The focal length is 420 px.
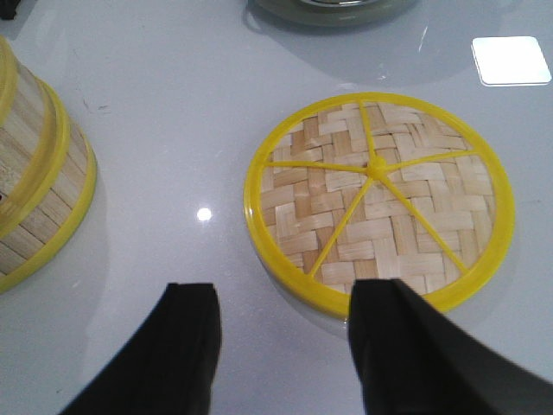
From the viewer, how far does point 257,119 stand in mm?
435

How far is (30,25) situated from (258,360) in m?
0.510

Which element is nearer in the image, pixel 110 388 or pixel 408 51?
pixel 110 388

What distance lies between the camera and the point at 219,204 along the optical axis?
384 millimetres

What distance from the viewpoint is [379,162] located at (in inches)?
13.47

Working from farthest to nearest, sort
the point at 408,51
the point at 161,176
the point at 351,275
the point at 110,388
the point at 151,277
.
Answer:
1. the point at 408,51
2. the point at 161,176
3. the point at 151,277
4. the point at 351,275
5. the point at 110,388

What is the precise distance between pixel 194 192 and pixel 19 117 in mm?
148

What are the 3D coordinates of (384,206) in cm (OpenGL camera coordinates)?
(8.5, -0.7, -32.9)

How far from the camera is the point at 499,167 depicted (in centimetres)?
36.0

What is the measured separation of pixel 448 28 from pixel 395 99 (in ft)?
0.495

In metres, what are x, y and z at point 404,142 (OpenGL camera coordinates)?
(0.111, 0.047, -0.362)

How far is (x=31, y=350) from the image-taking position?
1.071 feet

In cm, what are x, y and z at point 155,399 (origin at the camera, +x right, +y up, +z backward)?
(-1.9, -3.2, -6.8)

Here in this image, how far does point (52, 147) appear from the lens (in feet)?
1.118

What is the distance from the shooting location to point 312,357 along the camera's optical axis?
30.8 centimetres

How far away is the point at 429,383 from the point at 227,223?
1.002 ft

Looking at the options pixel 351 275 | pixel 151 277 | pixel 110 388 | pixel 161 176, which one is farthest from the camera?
pixel 161 176

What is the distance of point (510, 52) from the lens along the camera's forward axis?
17.99 inches

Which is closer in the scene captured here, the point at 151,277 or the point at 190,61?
the point at 151,277

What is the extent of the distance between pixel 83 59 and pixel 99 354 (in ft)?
1.139

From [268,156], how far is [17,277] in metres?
0.230

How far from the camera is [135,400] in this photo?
6.8 cm

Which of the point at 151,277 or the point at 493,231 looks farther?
the point at 151,277
